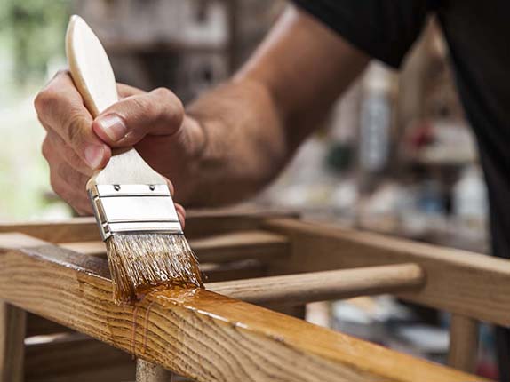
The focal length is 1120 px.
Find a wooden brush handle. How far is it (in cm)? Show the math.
Pixel: (99, 100)
Edge pixels: (71, 17), (131, 182)
Span in the image = sqrt((131 - 71)^2 + (182 - 17)^2) = 176 px
Physical span ≈ 11.3 cm
Distance = focal length * physical span / span in the image = 1120 * 11.3 / 176 = 71.9 cm
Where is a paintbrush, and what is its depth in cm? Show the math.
Pixel: (127, 192)
Edge pixels: (74, 16), (159, 288)
Span in the image = sqrt((159 - 74)^2 + (288 - 16)^2) = 285 px
Physical span ≈ 16.7 cm
Distance = focal length * physical span / span in the image = 1120 * 16.7 / 285 = 65.6 cm
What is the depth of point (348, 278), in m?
0.75
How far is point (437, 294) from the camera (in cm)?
82.5
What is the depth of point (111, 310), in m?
0.63
